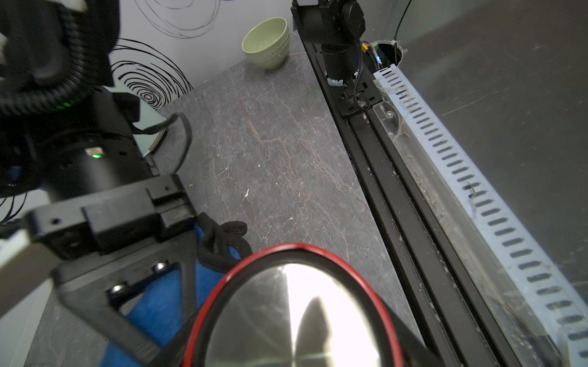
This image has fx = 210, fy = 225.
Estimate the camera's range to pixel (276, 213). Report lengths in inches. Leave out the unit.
13.3
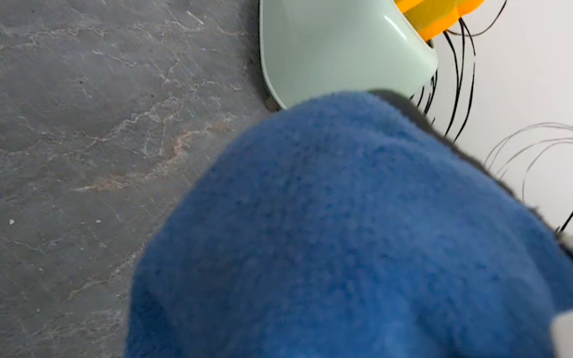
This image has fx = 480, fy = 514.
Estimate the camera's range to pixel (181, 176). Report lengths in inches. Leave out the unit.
16.0
